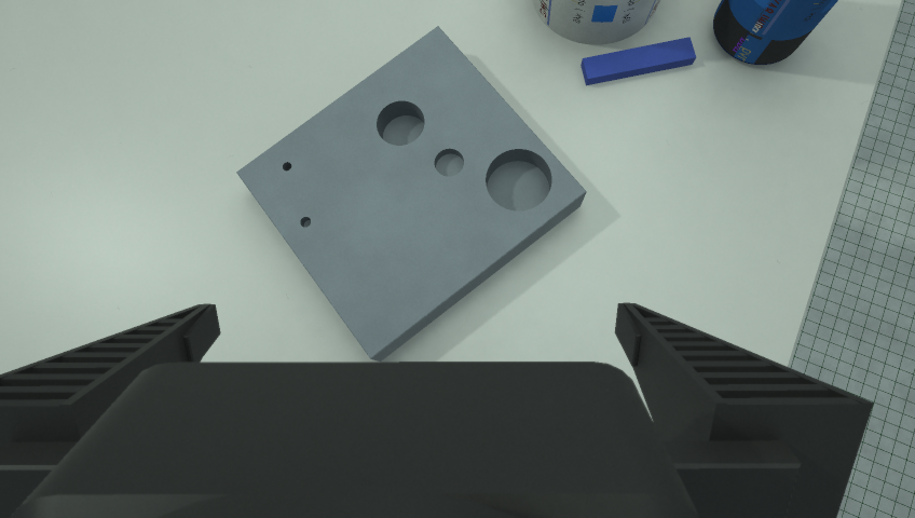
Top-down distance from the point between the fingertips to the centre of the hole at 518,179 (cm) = 10
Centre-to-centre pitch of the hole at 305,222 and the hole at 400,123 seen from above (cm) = 8
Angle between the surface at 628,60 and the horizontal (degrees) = 0
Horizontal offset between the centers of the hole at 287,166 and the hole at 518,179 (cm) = 13
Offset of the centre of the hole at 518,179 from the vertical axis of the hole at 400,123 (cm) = 8
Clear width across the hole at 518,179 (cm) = 4
